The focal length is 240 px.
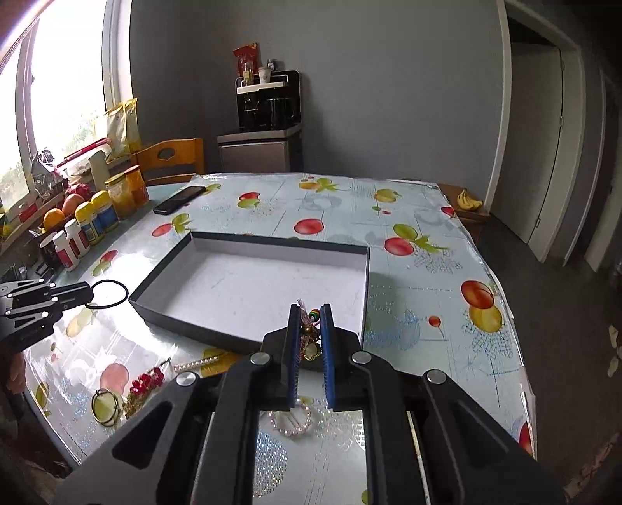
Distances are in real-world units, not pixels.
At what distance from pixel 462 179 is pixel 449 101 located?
1.695 feet

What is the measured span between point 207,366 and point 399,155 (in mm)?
1467

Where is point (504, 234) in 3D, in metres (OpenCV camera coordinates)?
(1.861, -0.195, 1.708)

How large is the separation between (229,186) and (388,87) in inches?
43.83

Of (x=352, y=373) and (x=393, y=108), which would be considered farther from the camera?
(x=393, y=108)

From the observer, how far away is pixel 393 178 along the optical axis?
140.2 cm

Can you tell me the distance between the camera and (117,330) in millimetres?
252

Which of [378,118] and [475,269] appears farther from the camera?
[378,118]

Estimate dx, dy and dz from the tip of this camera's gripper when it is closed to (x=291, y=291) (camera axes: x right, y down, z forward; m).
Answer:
(-0.023, 0.012, 0.182)

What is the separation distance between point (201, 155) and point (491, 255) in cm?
200.2

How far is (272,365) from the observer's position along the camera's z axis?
7.3cm

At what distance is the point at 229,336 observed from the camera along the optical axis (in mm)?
214

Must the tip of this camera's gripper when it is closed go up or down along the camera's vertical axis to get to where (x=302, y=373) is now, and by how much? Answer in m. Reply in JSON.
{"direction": "down", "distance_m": 0.084}

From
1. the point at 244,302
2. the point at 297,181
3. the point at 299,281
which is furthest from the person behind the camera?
the point at 297,181

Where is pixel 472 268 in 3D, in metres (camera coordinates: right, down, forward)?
(0.273, 0.023, 0.330)

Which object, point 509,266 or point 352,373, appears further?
point 509,266

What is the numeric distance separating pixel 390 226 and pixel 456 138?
1225mm

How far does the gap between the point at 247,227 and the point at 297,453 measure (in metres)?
0.394

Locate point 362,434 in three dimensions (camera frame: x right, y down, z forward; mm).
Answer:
(48, 160, 165)

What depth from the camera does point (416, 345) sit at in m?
0.236

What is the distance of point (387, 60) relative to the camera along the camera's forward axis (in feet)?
3.162

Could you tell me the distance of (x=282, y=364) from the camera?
0.243ft

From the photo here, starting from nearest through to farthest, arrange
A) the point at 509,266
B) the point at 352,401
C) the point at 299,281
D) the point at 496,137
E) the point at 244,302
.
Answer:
the point at 352,401 < the point at 244,302 < the point at 299,281 < the point at 496,137 < the point at 509,266

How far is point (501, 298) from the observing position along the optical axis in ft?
0.876

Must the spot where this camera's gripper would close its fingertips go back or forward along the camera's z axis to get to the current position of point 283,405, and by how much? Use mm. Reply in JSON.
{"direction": "back", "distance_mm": 68}

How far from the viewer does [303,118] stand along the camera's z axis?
129.5cm

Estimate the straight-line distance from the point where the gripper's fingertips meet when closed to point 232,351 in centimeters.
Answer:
15.5
